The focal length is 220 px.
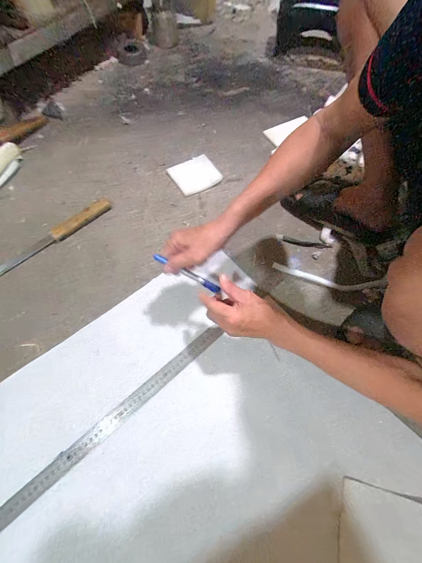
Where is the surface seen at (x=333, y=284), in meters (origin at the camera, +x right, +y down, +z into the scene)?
(0.290, 0.006, 0.526)

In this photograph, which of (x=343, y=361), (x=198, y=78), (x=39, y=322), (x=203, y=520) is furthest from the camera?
(x=198, y=78)

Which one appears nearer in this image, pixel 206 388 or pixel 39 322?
pixel 206 388

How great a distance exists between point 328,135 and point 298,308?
0.33 metres

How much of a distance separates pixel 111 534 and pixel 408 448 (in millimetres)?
515

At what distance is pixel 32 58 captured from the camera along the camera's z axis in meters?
0.67

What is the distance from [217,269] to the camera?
52.7 cm

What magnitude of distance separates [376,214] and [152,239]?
0.55 meters

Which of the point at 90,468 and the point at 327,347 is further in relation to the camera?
the point at 90,468

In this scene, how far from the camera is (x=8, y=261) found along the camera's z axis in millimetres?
527

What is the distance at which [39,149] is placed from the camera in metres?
0.67

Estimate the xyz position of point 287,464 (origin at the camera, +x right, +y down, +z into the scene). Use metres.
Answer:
(0.134, 0.320, 0.388)

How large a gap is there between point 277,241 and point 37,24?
967 mm

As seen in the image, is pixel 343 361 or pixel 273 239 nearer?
pixel 343 361

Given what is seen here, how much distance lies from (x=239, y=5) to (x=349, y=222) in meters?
1.30

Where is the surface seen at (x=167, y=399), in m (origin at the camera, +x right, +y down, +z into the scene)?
(-0.083, 0.223, 0.418)

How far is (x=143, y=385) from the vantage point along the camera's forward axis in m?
0.43

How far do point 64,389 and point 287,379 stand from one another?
433 mm

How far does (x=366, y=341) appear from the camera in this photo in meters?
0.44

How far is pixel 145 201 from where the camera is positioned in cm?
61.9

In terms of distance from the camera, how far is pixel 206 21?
3.522 ft

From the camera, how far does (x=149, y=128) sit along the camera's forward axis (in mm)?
729

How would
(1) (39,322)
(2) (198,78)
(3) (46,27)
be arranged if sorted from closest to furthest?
1. (1) (39,322)
2. (3) (46,27)
3. (2) (198,78)
